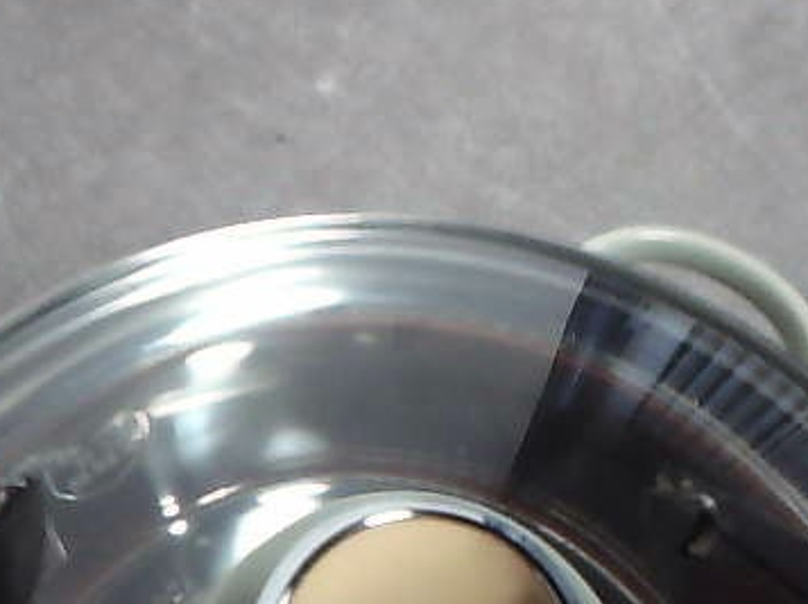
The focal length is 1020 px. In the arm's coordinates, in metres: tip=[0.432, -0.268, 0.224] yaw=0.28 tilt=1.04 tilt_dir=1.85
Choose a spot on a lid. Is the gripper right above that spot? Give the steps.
Lid: pixel (236, 381)
Where the gripper would land: (348, 554)
Gap right in the image ≈ -0.026 m
Gap up in the image ≈ 0.075 m
Image right, in the arm's axes = (cos(yaw), sin(yaw)) = (cos(0.28), sin(0.28)) = (0.961, 0.276)
Image up, in the arm's axes = (-sin(yaw), cos(yaw)) = (-0.276, 0.961)
Move = gap right × image right + gap up × image up = -0.026 × (0.961, 0.276) + 0.075 × (-0.276, 0.961) = (-0.046, 0.065) m
Target = tip + move = (0.432, -0.268) + (-0.046, 0.065) = (0.386, -0.203) m
Length of the move = √((-0.046)² + 0.065²) = 0.080 m
Lined up (within 0.02 m)? 0.080 ≥ 0.02, so no
